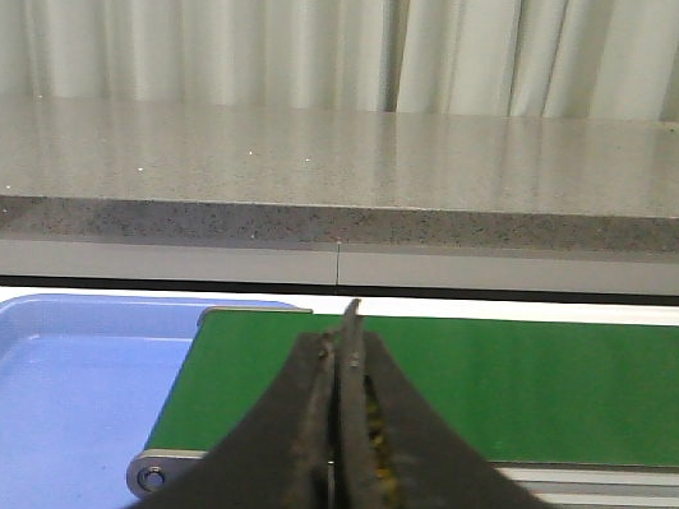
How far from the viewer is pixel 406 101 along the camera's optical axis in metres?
1.093

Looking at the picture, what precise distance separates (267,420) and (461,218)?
0.540m

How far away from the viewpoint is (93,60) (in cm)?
105.7

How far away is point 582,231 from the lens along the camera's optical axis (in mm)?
613

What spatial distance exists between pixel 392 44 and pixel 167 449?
2.866ft

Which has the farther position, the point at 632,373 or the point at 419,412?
the point at 632,373

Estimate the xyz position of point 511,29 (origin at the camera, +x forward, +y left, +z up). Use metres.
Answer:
(1.034, -0.286, 0.374)

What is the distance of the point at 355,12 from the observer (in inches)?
40.07

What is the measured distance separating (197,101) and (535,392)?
871 millimetres

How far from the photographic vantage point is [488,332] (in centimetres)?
43.5

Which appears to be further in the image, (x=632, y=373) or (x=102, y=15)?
(x=102, y=15)

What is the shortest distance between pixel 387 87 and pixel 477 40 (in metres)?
0.169

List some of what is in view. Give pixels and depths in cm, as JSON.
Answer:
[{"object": "blue tray", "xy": [45, 385], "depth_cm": 46.6}]

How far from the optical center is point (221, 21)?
3.364 feet

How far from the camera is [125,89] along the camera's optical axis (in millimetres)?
1078

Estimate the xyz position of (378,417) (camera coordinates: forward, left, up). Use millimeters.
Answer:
(87, -5, -22)

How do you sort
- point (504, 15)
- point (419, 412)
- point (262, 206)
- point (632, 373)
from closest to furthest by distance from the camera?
point (419, 412) → point (632, 373) → point (262, 206) → point (504, 15)

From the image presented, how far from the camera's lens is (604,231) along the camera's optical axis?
613 mm
